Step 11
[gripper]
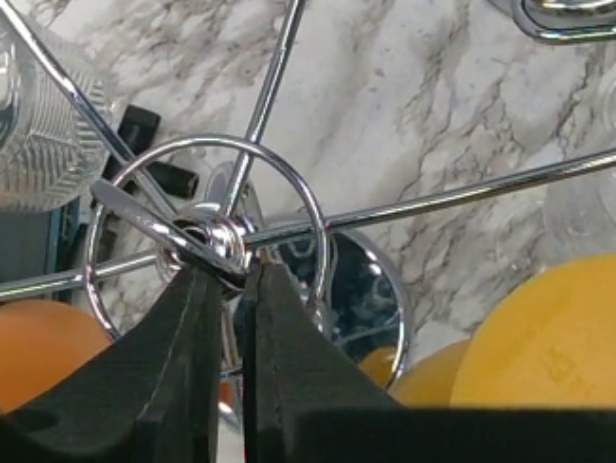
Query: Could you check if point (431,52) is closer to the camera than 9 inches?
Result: No.
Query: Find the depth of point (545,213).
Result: 19.0 inches.
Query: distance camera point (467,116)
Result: 19.9 inches.
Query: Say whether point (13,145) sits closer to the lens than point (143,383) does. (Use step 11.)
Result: No.
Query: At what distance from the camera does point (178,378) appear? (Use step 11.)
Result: 3.5 inches.
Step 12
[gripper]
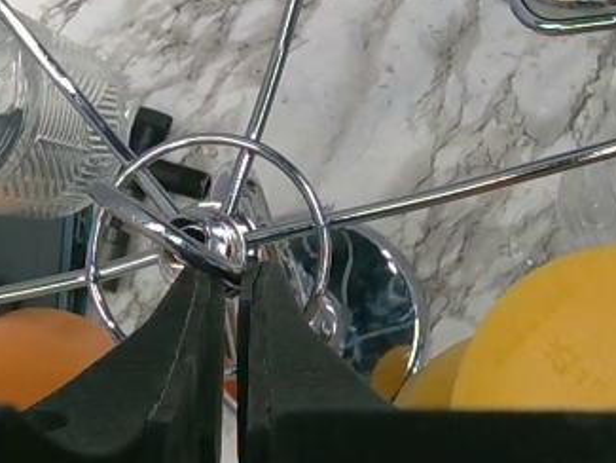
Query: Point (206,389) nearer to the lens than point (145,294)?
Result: Yes.
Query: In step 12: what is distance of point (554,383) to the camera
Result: 5.6 inches.
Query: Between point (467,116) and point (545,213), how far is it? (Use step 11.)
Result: 3.2 inches.
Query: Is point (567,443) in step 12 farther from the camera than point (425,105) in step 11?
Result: No.
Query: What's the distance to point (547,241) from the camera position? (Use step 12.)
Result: 19.1 inches.
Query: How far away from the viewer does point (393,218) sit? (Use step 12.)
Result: 19.4 inches.
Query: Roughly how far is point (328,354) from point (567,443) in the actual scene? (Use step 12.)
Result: 2.5 inches.
